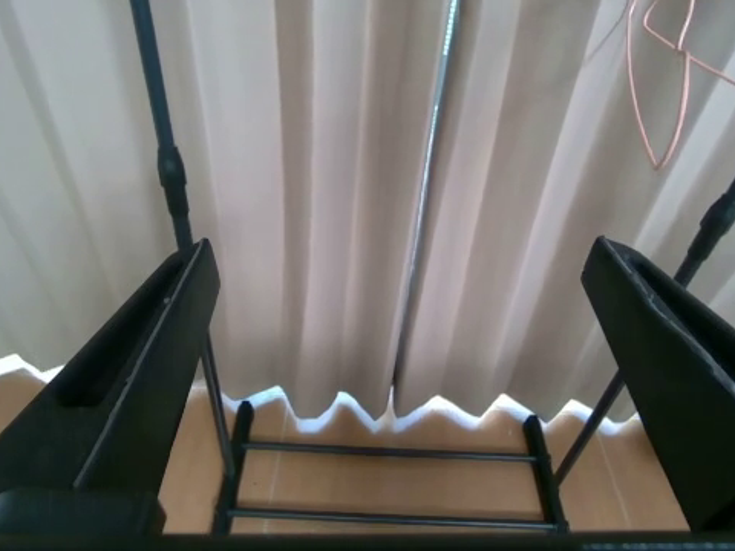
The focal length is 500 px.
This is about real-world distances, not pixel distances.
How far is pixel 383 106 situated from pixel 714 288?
0.772 meters

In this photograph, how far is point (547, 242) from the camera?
1.005m

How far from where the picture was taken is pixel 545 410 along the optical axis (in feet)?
4.408

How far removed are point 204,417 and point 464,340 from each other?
0.718 meters

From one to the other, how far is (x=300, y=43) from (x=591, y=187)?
1.913 feet

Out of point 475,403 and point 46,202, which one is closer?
point 46,202

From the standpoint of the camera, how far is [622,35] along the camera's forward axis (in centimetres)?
73.9

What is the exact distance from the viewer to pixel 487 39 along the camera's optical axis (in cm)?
73.3

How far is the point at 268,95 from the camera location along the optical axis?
811mm

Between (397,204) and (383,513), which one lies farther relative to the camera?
(383,513)

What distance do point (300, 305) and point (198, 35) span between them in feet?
1.796

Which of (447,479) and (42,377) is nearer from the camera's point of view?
(447,479)

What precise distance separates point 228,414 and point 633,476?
1058 millimetres

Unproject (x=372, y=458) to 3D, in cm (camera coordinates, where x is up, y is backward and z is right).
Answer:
(-46.4, -128.5, 1.4)

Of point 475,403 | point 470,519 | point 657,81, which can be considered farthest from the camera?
point 475,403

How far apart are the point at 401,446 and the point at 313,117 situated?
88.5cm

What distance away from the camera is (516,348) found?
49.20 inches

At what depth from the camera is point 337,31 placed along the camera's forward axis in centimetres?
72.5

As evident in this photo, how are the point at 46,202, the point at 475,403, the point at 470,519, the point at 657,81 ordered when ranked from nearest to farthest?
1. the point at 657,81
2. the point at 46,202
3. the point at 470,519
4. the point at 475,403

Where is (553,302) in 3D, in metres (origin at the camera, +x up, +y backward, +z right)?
(-0.060, -1.138, 0.419)

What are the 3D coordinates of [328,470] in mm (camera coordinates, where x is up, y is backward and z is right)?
(-484, -1254, -97)

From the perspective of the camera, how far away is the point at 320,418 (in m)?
1.367

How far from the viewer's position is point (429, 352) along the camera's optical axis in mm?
1197
